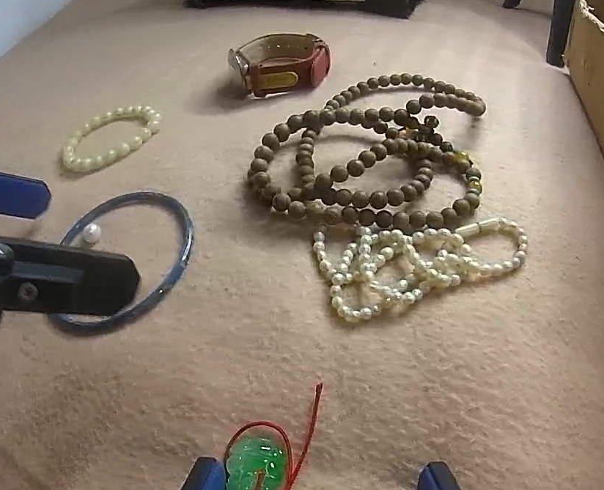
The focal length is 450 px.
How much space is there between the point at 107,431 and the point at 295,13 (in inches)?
13.48

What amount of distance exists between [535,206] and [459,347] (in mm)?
79

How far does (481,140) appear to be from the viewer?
0.20 metres

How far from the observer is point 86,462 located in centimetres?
12.1

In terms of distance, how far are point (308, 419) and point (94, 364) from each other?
8.0cm

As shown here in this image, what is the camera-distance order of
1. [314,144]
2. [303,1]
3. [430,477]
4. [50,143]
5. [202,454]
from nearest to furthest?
[430,477], [202,454], [314,144], [50,143], [303,1]

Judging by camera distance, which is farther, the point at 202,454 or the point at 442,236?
the point at 442,236

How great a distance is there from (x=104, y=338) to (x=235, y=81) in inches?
7.07

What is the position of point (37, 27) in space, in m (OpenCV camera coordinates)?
(-0.361, -0.330, 0.505)

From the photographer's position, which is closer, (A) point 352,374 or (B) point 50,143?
(A) point 352,374

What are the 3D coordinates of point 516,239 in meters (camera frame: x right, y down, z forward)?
(0.081, -0.005, 0.160)

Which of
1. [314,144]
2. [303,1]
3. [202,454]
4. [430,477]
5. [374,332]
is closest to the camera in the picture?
[430,477]

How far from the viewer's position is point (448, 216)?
16.5 centimetres

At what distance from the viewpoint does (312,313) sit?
0.482 feet

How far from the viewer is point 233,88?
0.855 ft

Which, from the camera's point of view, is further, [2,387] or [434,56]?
[434,56]

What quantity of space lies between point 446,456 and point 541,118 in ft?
0.63

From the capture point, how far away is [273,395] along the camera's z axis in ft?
0.42

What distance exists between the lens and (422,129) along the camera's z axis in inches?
7.51

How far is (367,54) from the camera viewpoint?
276 millimetres

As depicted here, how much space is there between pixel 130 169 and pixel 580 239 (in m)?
0.21

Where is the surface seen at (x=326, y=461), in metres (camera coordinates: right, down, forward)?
(0.007, 0.059, 0.114)

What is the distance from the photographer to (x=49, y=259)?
4.04 inches
